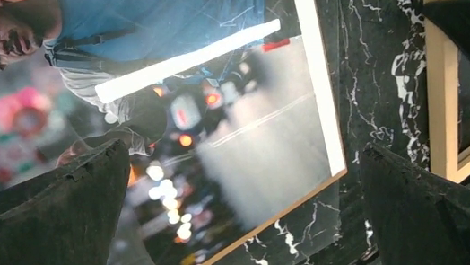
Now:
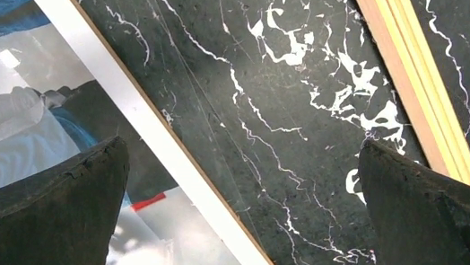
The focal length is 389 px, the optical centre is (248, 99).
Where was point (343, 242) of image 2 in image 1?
[379, 118]
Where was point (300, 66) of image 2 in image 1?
out of view
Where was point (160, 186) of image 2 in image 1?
[289, 30]
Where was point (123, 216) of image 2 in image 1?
[253, 55]
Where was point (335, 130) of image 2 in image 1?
[396, 18]
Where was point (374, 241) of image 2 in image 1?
[395, 121]
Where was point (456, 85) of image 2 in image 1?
hidden
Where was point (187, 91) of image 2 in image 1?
out of view
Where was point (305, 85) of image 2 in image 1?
out of view
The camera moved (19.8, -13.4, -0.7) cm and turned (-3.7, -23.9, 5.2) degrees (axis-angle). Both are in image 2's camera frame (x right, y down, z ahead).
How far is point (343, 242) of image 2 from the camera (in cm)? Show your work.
Match in image 1: (379, 118)
Lens distortion: small
With the camera's turn undone = (379, 118) rotated by (3.7, 23.9, -5.2) degrees = (605, 70)
Shift in x = 605 - 343 = 262 px
Pixels from centre = 605 - 248 = 357 px
Depth = (focal length · move right - pixels from centre · move ahead) / shift = (389 · 19.8 - 357 · (-0.7)) / 262 = (7702.2 - (-249.9)) / 262 = 7952.1 / 262 = 30.4 cm
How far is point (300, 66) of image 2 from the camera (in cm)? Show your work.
Match in image 1: out of view, so can't triangulate
Depth ≈ 25.2 cm
